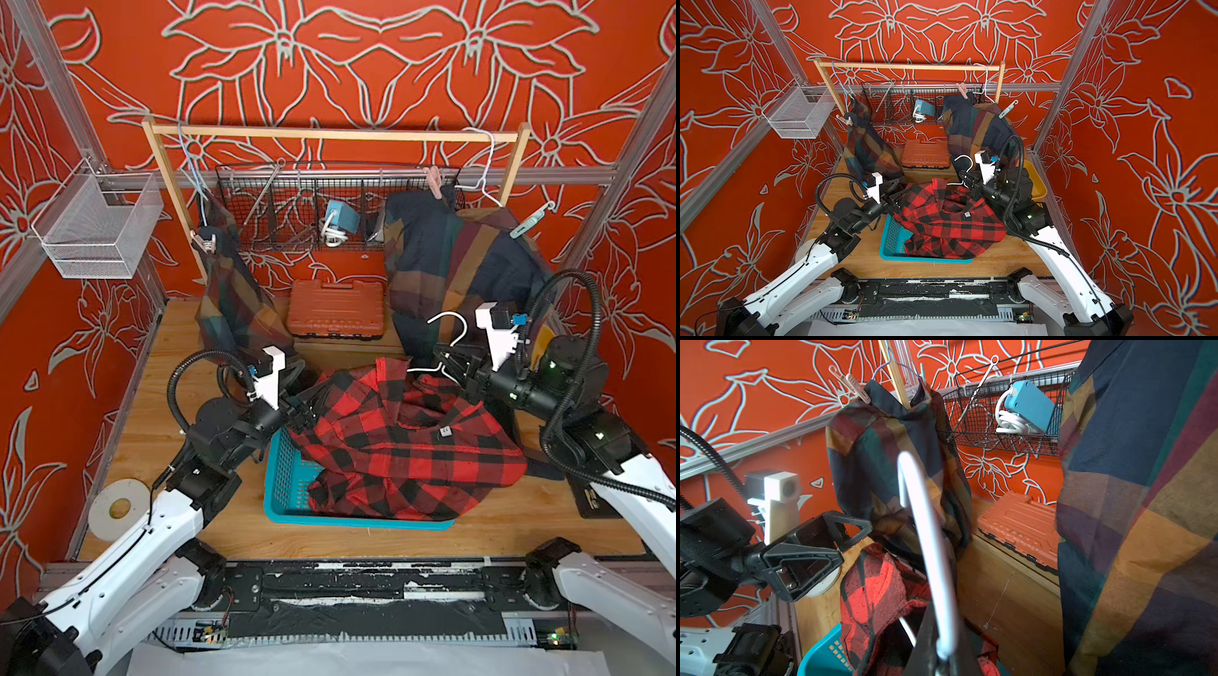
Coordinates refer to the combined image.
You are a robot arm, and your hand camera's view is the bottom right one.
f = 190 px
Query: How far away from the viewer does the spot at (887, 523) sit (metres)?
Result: About 0.438m.
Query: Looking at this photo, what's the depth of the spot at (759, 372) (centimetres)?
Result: About 50.8cm.
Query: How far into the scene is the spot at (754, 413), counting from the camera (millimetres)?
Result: About 522mm.
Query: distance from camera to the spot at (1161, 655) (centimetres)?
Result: About 17.0cm.
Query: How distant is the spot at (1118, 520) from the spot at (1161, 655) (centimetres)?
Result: About 11.7cm.
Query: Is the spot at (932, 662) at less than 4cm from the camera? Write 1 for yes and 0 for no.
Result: 0
